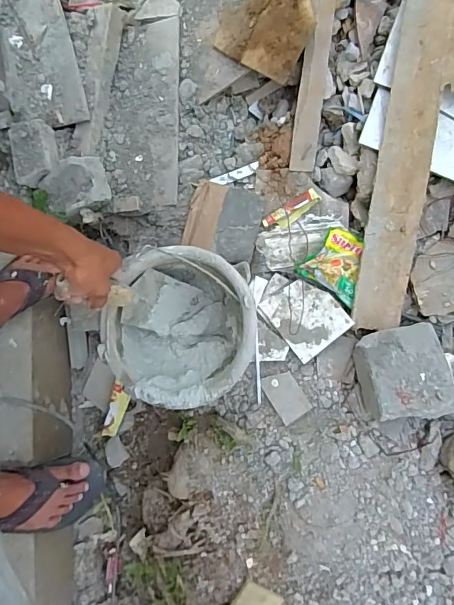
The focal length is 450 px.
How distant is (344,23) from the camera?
2.779ft

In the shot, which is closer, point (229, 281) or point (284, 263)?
point (229, 281)

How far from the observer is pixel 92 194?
93.5 cm

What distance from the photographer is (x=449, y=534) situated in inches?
34.80

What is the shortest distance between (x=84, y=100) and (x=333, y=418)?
810 mm

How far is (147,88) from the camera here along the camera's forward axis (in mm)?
934

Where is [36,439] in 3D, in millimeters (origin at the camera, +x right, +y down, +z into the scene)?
(-364, 255, 950)

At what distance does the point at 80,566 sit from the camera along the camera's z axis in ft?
3.521

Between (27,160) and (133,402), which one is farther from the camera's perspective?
(133,402)

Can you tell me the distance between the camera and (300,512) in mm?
852

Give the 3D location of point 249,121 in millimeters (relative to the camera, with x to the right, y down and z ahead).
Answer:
(49, -401, 951)

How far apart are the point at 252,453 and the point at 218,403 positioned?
0.347 feet

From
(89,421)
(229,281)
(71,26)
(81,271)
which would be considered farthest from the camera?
(89,421)

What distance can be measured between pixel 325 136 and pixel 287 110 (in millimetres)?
105

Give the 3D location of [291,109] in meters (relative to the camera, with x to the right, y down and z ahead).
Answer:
(0.139, -0.418, 0.923)

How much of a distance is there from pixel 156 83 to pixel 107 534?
97.3 cm

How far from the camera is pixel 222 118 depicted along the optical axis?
3.077 ft

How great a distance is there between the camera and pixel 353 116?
85.5 centimetres

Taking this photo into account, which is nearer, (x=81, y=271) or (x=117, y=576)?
(x=81, y=271)

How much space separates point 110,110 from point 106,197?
0.201 m

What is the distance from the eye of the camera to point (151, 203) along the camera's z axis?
37.33 inches

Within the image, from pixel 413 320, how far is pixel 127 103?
0.753 metres

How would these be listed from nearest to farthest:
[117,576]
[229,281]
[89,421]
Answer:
[229,281] < [117,576] < [89,421]
